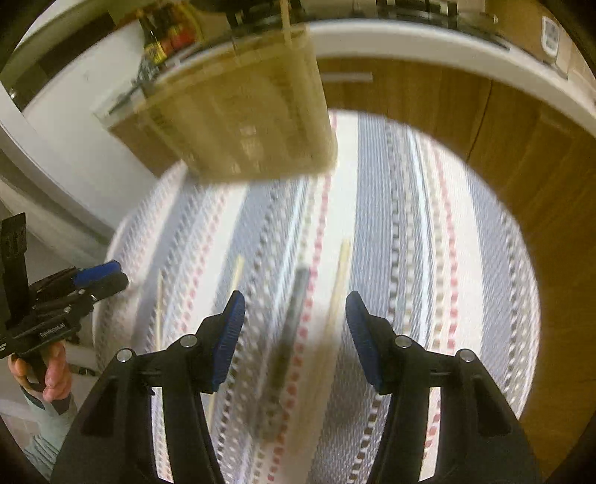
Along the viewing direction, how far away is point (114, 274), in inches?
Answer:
6.2 inches
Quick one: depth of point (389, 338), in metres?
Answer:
0.080 metres
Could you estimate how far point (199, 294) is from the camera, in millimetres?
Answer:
222 millimetres
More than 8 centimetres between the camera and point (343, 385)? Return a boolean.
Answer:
true
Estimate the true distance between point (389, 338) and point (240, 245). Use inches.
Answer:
7.2 inches
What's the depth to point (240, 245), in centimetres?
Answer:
23.3 centimetres
